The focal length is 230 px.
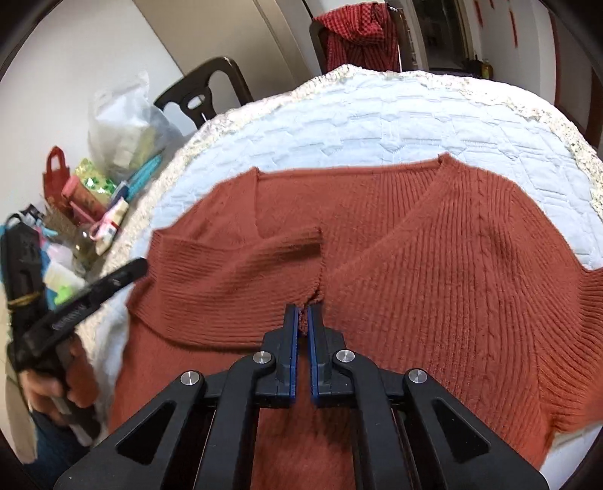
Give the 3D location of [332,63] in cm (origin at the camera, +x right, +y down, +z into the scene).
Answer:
(12.8, -72.7, 65.9)

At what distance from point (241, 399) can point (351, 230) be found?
122 mm

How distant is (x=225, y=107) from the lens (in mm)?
653

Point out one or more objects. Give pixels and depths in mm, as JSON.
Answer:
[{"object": "sleeve cuff", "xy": [315, 264], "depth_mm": 146}]

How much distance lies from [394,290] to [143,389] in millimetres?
204

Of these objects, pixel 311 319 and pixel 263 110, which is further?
pixel 263 110

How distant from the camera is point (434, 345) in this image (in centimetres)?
9.3

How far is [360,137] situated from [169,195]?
0.287 m

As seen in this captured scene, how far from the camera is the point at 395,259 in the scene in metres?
0.126

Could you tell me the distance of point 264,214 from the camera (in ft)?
0.626

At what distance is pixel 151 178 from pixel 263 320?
54.9cm

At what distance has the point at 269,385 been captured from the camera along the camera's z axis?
0.219 ft

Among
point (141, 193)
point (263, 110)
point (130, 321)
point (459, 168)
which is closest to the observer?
point (459, 168)

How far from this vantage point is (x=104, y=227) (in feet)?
1.270

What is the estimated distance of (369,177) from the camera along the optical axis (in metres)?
0.169

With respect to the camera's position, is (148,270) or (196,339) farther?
(148,270)

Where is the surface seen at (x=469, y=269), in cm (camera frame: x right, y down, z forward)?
(9.4, 0.9, 10.4)

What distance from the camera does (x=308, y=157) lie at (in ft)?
0.729
